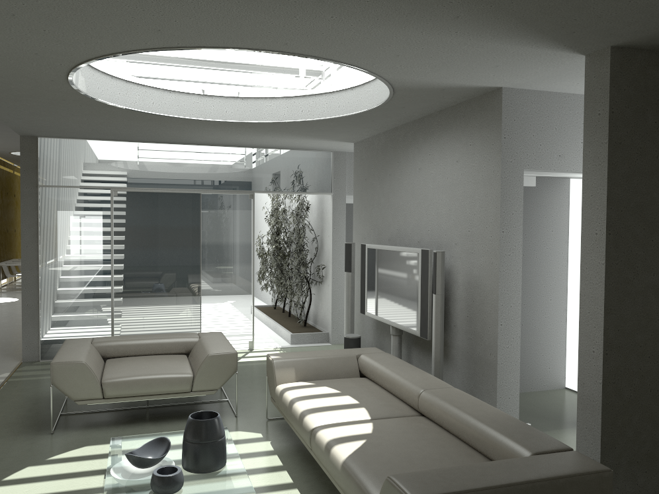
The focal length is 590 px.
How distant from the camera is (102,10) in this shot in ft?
9.34

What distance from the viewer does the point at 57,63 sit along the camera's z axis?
379 centimetres

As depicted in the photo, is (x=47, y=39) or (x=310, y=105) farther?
(x=310, y=105)

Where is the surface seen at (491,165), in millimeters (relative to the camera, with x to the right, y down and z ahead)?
(1237, -622, 4490)

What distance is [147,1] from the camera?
2734mm

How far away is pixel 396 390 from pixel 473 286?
112 cm

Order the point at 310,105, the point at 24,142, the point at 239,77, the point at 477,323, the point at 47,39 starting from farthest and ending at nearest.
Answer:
the point at 24,142 → the point at 310,105 → the point at 239,77 → the point at 477,323 → the point at 47,39

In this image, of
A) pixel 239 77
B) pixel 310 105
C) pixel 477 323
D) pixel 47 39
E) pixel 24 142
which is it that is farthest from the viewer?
pixel 24 142

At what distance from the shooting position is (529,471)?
261 cm

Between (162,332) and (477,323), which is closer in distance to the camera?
(477,323)

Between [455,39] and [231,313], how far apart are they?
5.30 metres

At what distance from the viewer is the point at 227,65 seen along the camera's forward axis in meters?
4.81

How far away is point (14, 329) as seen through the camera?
9.15 meters

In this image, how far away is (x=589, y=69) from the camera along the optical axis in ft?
11.5

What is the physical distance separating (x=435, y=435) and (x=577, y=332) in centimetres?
202

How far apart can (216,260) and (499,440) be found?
17.2ft

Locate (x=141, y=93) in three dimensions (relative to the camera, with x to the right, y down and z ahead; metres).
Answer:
(-1.71, -1.40, 5.33)

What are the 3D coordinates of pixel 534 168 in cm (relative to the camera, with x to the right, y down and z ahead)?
(156, -60, 446)

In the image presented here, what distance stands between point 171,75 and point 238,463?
335cm

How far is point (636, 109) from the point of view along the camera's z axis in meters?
3.43

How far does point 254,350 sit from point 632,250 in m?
5.29

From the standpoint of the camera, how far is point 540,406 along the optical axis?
477 centimetres

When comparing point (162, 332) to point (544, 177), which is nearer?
point (544, 177)
